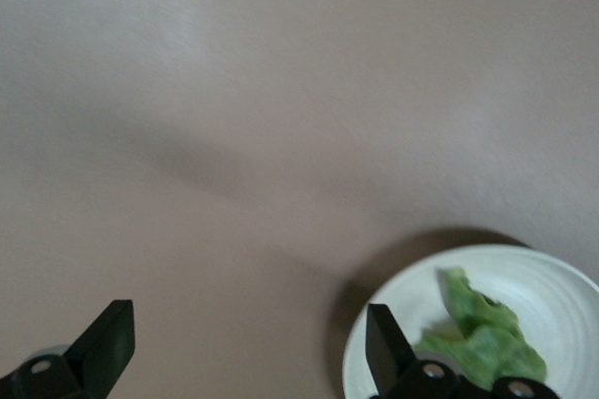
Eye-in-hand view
How distant is the plate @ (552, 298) from the gripper fingertips? Report lengths in m.
0.237
sideways offset the wrinkly green lettuce leaf vs gripper
Report lengths in m.
right 0.165
At what distance from the camera does the wrinkly green lettuce leaf appear? Report lengths in m.
0.278
Say whether I should move up or down, in my camera's view, to point at the wrinkly green lettuce leaf.
down
